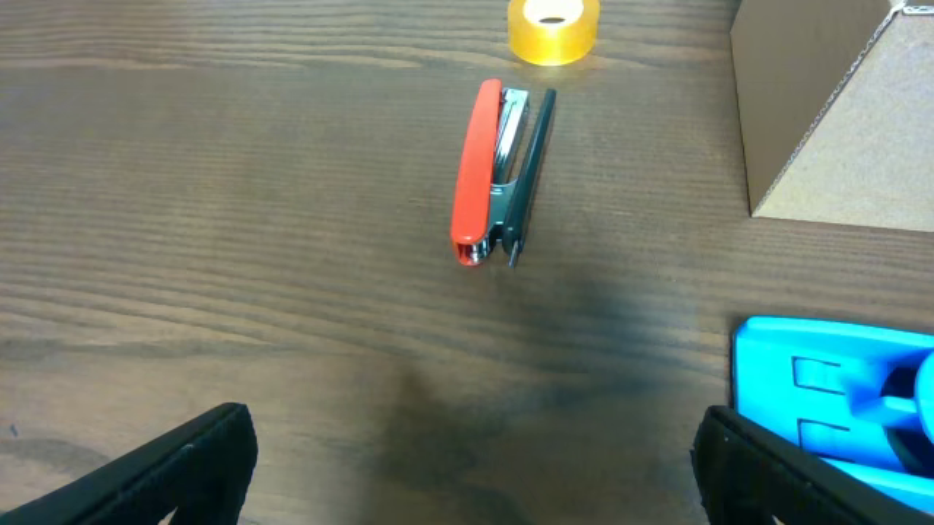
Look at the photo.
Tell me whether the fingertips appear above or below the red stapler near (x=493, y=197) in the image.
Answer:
Below
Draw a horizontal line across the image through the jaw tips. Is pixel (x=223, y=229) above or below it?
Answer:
Above
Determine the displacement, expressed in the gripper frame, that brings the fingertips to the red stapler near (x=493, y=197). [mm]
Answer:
Right 11 millimeters, up 7 millimeters and forward 127 millimeters
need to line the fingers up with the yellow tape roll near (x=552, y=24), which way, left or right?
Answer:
Right
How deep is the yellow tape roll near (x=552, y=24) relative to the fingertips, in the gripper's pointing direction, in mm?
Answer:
217 millimeters
